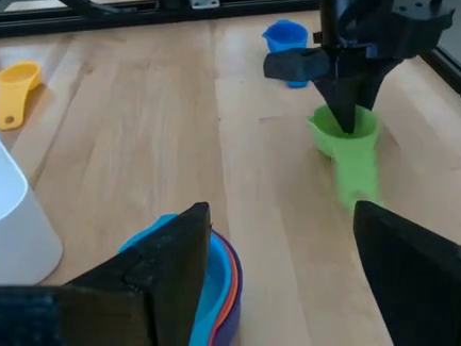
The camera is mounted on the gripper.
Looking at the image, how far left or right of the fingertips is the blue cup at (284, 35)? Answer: 4.3 cm to the right
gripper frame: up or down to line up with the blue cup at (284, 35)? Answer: up
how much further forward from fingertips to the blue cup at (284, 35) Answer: 44.1 cm
